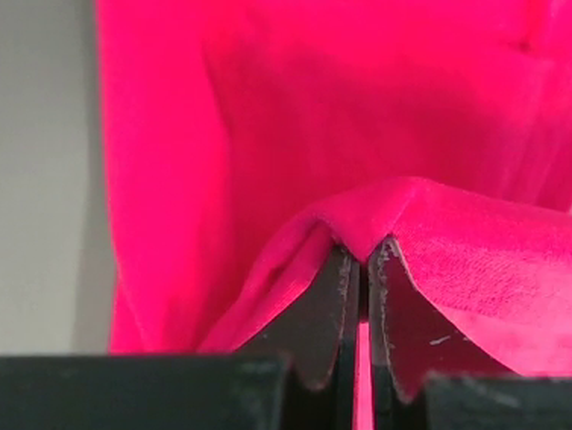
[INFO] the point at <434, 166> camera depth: 24.6 centimeters
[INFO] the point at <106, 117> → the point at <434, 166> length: 13.3 centimeters
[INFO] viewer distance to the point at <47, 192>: 19.2 centimeters
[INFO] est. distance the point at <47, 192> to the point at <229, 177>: 5.6 centimeters
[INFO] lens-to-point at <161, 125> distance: 18.6 centimeters
